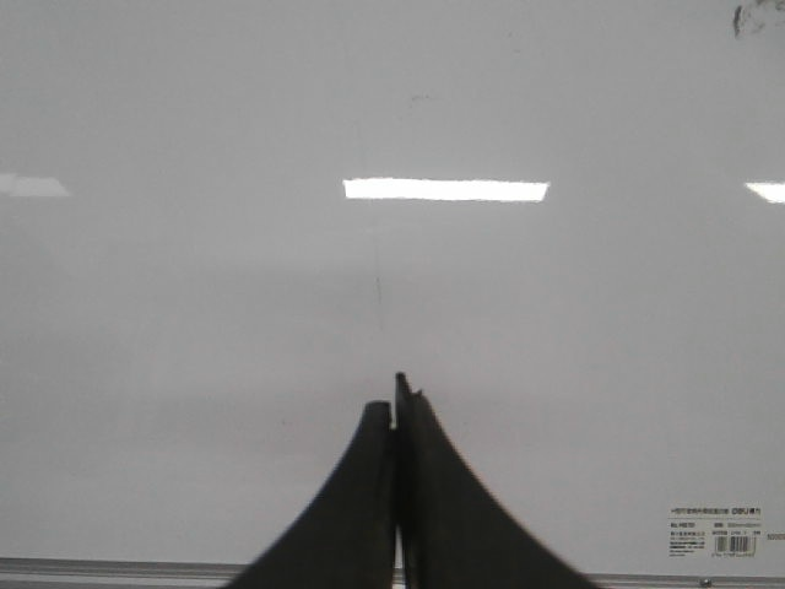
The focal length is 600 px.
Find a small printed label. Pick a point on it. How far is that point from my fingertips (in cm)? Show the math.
Where the fingertips would meet: pixel (404, 446), depth ~ 11.7 cm
Small printed label: pixel (714, 531), depth ~ 32.6 cm
Ahead = object depth - fingertip depth = 32.6 - 11.7 = 20.9 cm
Right of the fingertips ~ 17.1 cm
Down from the fingertips ~ 10.3 cm
Distance = sqrt(ahead**2 + right**2 + down**2) = sqrt(20.9**2 + 17.1**2 + 10.3**2) = 28.9 cm
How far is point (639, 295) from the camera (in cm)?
31.3
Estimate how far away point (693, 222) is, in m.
0.309
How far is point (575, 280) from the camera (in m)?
0.312
